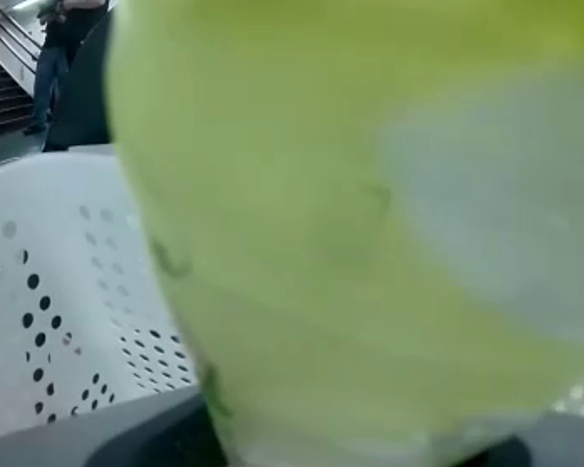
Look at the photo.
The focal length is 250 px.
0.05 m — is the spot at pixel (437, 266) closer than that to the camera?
no
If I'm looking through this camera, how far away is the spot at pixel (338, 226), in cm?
9.8 cm
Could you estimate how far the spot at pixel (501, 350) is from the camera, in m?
0.086 m
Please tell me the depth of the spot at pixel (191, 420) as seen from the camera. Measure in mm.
61 mm
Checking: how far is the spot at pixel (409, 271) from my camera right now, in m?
0.093 m
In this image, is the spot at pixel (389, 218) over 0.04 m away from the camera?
yes
